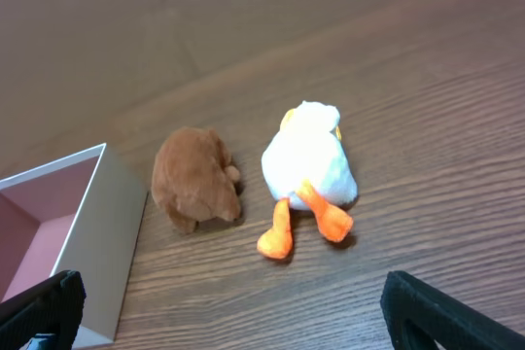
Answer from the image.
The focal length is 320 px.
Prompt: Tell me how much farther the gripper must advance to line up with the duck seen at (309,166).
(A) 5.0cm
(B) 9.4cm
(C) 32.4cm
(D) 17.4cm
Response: (D) 17.4cm

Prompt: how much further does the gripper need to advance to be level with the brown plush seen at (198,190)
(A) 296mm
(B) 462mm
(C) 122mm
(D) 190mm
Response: (D) 190mm

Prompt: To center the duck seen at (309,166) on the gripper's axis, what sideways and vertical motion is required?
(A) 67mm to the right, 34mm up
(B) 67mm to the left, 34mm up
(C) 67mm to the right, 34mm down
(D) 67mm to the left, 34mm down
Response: (C) 67mm to the right, 34mm down

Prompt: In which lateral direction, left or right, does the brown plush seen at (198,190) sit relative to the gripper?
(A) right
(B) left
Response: (B) left

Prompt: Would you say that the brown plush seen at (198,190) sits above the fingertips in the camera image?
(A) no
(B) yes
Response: (B) yes

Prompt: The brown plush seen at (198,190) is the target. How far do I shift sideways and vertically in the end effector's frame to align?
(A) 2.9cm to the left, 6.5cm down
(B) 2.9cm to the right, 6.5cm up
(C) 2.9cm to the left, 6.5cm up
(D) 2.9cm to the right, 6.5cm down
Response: (A) 2.9cm to the left, 6.5cm down

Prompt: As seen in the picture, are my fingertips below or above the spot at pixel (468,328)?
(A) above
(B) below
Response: (A) above

